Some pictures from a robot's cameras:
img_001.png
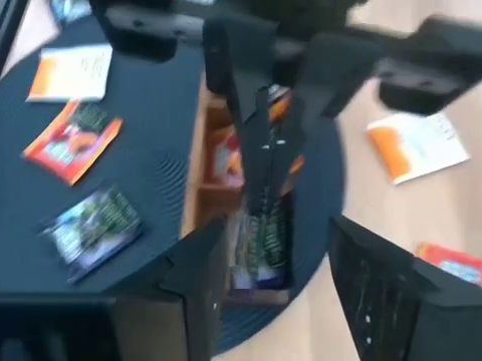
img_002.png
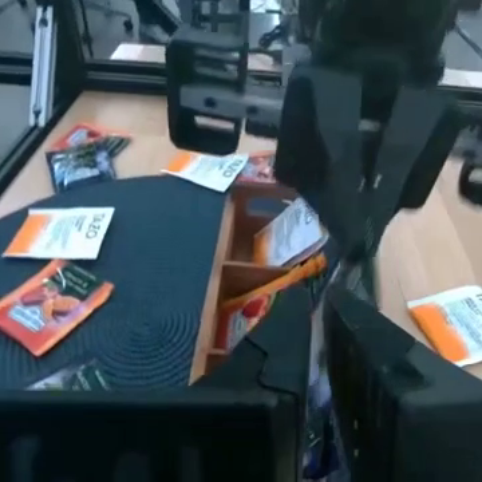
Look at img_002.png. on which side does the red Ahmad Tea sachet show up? left
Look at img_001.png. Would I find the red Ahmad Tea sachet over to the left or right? left
